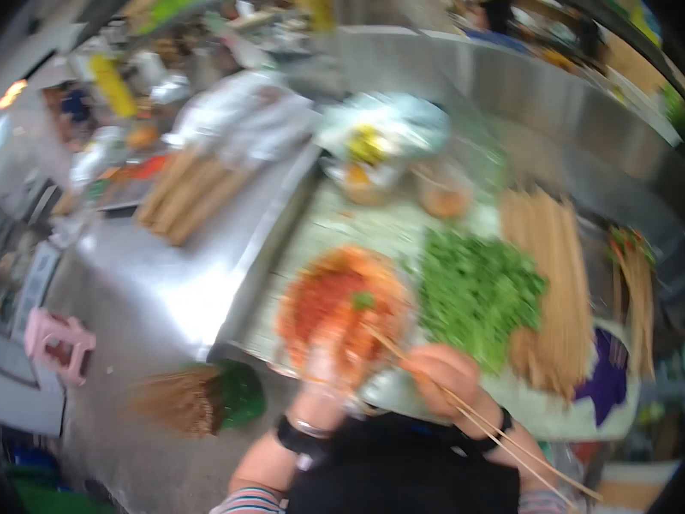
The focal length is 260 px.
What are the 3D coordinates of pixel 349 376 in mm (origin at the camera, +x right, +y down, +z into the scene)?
(10, 149, 306)

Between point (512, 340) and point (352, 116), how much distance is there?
1.653 ft

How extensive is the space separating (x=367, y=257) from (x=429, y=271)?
0.119 meters

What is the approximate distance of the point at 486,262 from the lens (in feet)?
1.342

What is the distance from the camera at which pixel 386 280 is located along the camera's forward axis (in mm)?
415

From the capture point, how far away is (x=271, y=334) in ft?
1.469

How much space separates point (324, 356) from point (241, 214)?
0.313 meters

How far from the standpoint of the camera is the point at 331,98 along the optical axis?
49.3cm

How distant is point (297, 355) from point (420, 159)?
0.396 metres

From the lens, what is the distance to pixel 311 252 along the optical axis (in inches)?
20.42

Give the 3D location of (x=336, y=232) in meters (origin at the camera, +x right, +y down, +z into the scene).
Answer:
(-0.013, -0.052, 0.550)

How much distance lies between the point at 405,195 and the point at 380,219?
7.4 cm

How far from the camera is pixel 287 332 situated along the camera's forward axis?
39.8 cm

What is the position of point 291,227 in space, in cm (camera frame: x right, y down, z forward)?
(-10.6, -6.1, 53.7)

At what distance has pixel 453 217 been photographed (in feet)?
1.670

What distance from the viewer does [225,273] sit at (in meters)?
0.471

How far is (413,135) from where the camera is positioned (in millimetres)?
412
